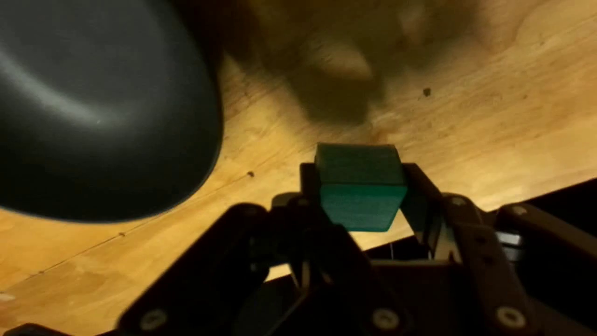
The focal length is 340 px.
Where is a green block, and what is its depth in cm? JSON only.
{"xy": [363, 200], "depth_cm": 15.3}
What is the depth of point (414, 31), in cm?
18.3
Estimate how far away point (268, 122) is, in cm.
22.5
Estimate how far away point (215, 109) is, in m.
0.15
